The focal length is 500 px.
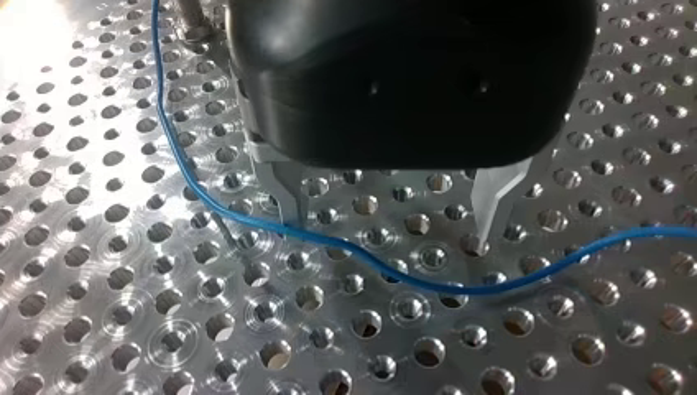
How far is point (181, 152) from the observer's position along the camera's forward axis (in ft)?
0.653

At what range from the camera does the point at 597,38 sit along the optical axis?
222 mm

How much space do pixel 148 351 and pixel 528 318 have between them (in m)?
0.115

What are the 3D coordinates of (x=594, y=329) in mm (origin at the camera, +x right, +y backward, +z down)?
(70, -147, 34)

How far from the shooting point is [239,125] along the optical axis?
206 millimetres

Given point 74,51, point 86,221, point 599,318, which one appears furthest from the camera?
point 74,51

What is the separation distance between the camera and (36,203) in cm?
18.8

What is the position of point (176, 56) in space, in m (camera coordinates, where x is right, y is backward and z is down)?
(-0.083, -0.236, -0.073)

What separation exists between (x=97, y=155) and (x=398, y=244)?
0.127 meters

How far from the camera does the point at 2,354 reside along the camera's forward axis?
15.4 cm

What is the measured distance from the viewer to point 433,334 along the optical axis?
14.9 cm

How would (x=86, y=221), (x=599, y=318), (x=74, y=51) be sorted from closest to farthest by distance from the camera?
(x=599, y=318) < (x=86, y=221) < (x=74, y=51)

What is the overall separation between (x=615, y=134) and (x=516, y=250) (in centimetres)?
6.9

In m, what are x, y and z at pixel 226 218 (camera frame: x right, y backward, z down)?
(-0.046, -0.179, 0.002)

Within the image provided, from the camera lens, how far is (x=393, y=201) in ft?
0.584

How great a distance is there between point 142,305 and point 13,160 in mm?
95

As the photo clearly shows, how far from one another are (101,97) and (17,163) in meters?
0.044

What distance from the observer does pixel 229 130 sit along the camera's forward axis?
20.5 centimetres

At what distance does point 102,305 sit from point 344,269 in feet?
0.258

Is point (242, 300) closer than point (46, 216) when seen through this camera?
Yes

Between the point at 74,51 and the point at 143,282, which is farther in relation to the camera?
the point at 74,51

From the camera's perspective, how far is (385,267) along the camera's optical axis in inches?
6.32

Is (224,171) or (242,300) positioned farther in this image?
(224,171)
